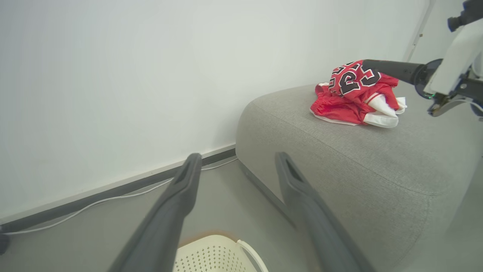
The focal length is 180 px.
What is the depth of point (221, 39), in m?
0.605
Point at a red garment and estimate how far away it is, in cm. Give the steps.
Pixel: (354, 83)
Edges: (351, 122), (362, 67)
Size in pixels = √((362 - 351)² + (122 - 67)²) = 56 px
Real size ≈ 12.3 cm
Depth = focal length · real size / size in pixels = 180 · 12.3 / 56 = 39.5 cm
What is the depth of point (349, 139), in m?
0.398
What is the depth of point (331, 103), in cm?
44.5
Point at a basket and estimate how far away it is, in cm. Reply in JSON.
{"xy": [213, 254], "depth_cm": 44.6}
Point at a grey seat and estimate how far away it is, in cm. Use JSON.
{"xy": [389, 175], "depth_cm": 32.8}
